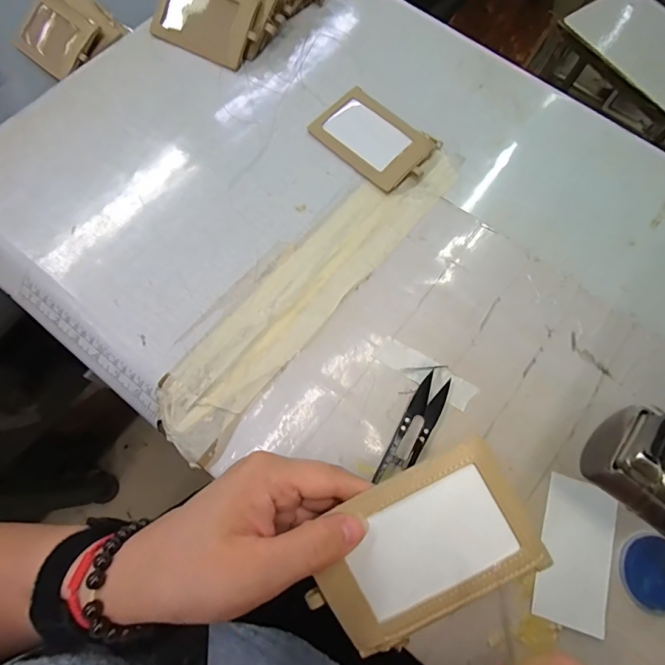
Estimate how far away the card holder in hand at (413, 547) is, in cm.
20.6
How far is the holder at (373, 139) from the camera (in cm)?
40.3
